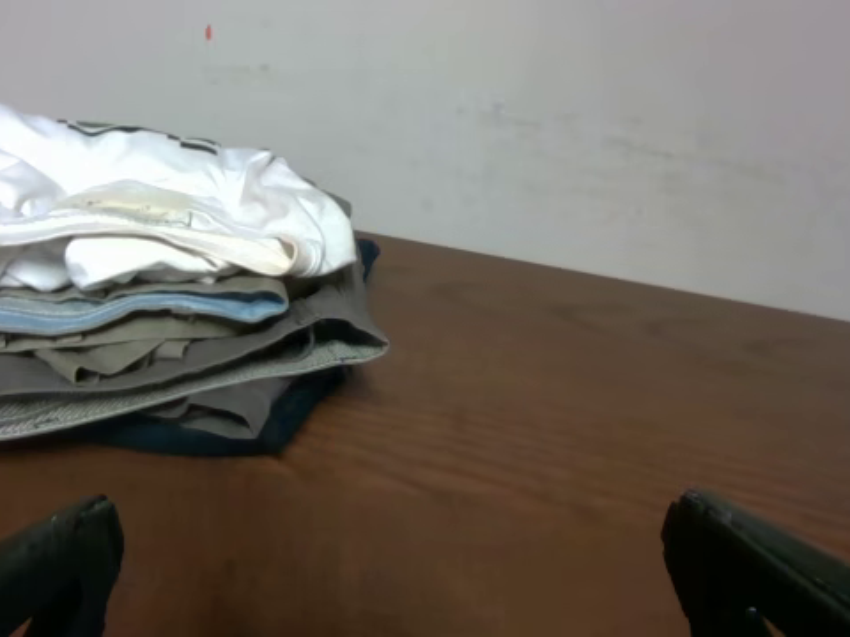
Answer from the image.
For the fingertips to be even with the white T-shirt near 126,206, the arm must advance 23.7 centimetres.
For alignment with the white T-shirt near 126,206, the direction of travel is left.
